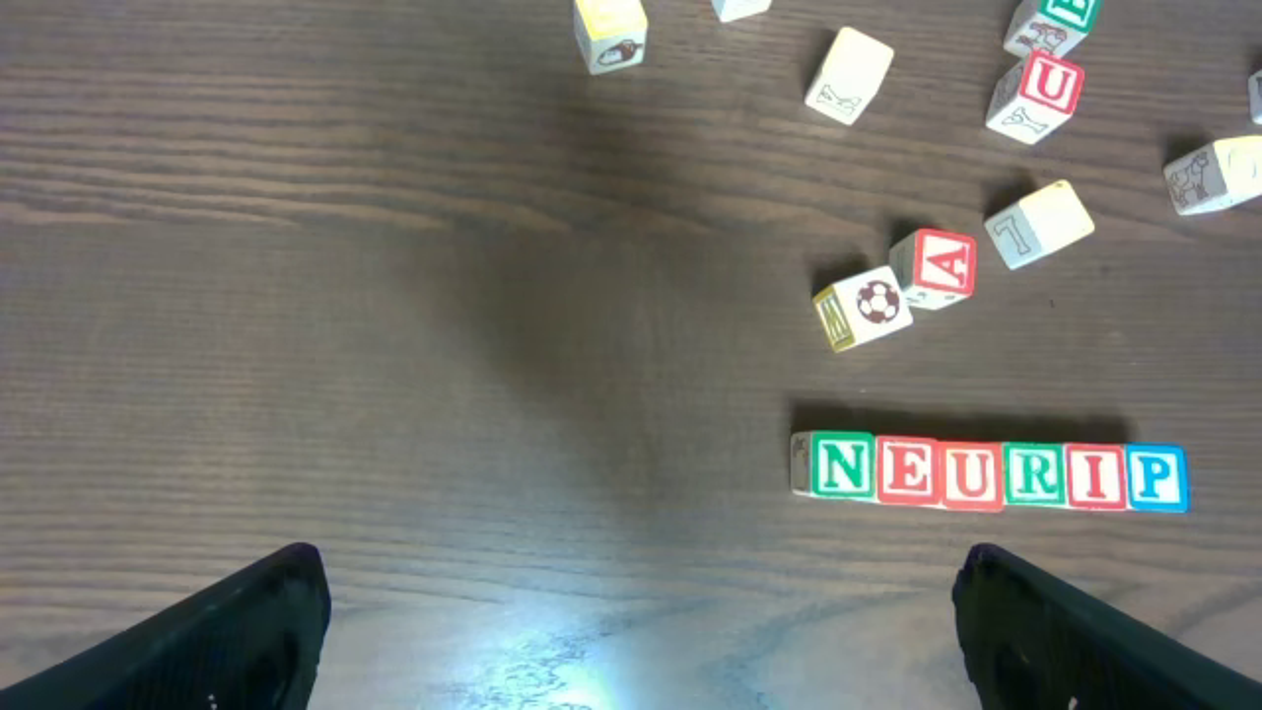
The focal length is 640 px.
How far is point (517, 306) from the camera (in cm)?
31.7
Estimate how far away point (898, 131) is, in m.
0.348
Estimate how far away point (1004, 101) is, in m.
0.336
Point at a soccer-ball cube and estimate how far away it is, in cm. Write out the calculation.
Location: (868, 308)
Edges: (821, 324), (900, 293)
Size in pixels = √((900 - 821)² + (324 - 293)²) = 85 px
Real size ≈ 3.9 cm
Distance = focal length × real size / size in pixels = 640 × 3.9 / 85 = 29.4 cm
